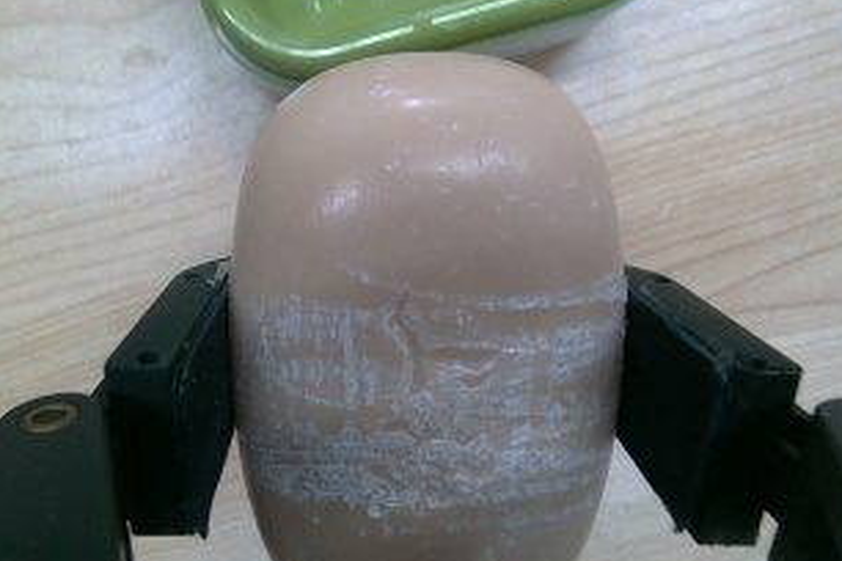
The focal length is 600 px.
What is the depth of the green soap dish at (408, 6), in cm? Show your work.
Physical size ~ 7.4 cm
Opposite edges: (213, 26), (592, 26)
Apparent size = 592 - 213 = 379 px
Depth = focal length * physical size / apparent size = 600 * 7.4 / 379 = 11.7 cm
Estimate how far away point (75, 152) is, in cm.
14.8
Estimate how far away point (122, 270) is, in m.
0.15
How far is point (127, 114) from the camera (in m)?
0.15
